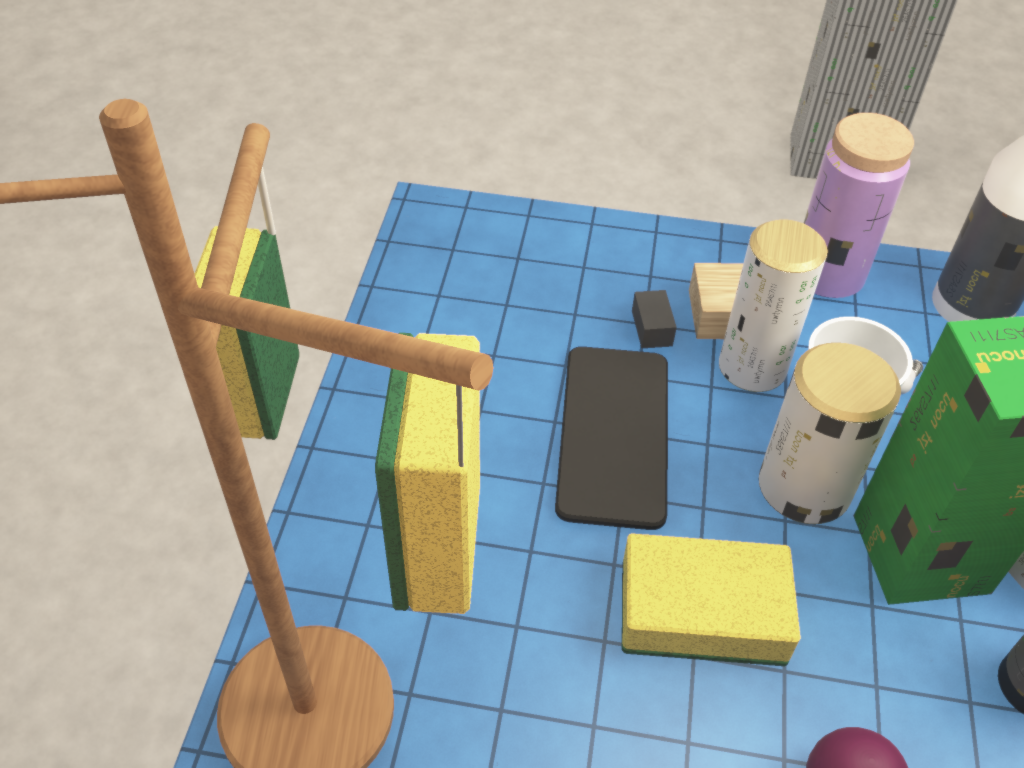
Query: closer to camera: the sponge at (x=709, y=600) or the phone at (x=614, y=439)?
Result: sponge
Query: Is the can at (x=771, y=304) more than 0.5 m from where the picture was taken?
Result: yes
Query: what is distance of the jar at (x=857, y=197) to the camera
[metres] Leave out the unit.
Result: 0.792
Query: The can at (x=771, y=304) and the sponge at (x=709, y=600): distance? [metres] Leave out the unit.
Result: 0.215
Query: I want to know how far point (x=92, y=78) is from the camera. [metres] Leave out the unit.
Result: 2.604
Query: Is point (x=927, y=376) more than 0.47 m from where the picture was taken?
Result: yes
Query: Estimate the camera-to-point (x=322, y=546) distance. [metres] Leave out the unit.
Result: 0.714
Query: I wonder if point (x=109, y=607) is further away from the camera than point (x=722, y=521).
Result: yes
